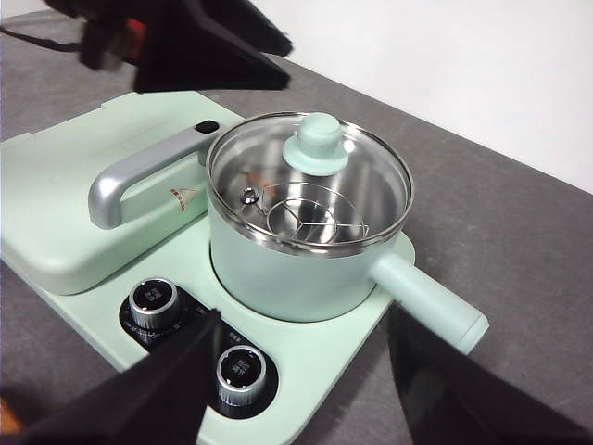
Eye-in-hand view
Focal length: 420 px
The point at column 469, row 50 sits 60.6 centimeters from the camera.
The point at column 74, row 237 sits 31.5 centimeters from the camera.
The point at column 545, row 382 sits 37.8 centimeters from the camera.
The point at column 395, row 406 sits 34.6 centimeters from the camera.
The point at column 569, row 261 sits 49.3 centimeters from the camera.
